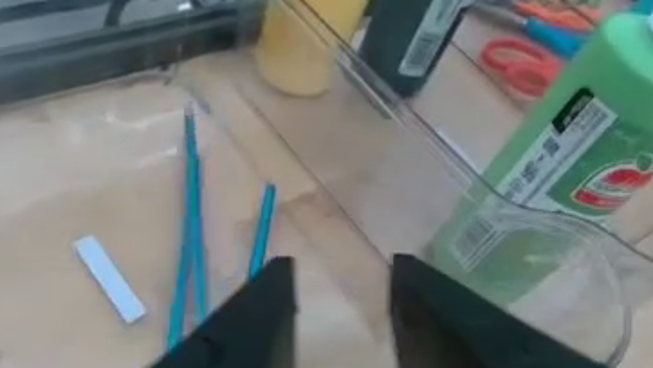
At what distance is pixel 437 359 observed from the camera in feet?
0.267

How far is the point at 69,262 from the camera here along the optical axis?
0.796 ft

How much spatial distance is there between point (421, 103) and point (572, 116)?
171 mm

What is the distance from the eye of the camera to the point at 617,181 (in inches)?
8.62

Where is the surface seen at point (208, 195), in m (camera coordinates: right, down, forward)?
(-0.059, 0.006, 0.286)

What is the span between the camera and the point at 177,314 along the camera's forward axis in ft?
0.794

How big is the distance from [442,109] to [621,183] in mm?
174

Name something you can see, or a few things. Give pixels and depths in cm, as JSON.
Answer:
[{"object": "small white strip", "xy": [110, 280], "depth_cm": 24.3}]

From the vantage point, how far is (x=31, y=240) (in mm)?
243

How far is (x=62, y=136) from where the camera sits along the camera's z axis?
0.281 m

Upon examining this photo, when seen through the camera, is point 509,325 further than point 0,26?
No

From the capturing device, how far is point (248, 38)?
34.8 cm

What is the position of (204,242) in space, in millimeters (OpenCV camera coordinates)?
(-57, 27, 269)

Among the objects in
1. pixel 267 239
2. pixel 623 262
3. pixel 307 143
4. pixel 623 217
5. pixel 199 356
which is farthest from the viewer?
pixel 623 217

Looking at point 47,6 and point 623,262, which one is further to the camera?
point 47,6

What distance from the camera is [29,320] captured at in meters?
0.223

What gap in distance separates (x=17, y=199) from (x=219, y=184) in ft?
0.308

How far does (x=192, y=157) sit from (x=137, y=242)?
0.186 ft
